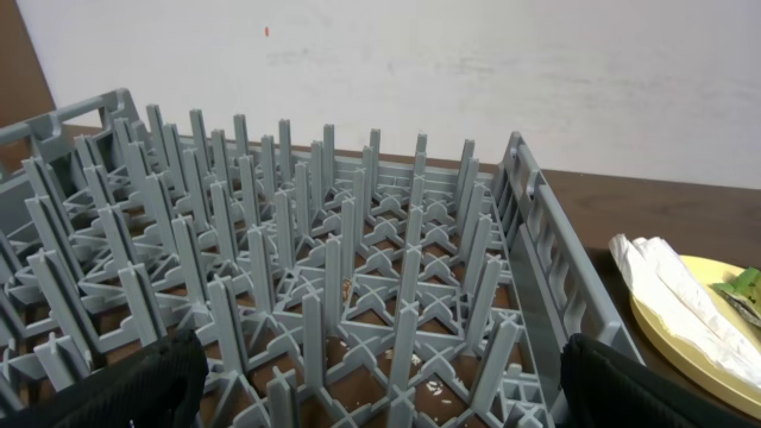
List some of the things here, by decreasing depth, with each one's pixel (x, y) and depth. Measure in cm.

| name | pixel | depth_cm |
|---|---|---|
| white napkin | [654, 274] | 33.9 |
| gray plastic dish rack | [318, 287] | 32.2 |
| yellow plate | [687, 359] | 27.8 |

